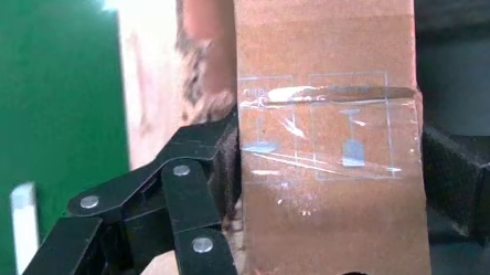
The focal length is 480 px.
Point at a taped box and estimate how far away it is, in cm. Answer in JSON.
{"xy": [331, 267], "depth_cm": 13.7}
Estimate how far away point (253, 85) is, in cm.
14.5
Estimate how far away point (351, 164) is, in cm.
13.9
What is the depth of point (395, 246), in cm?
13.6
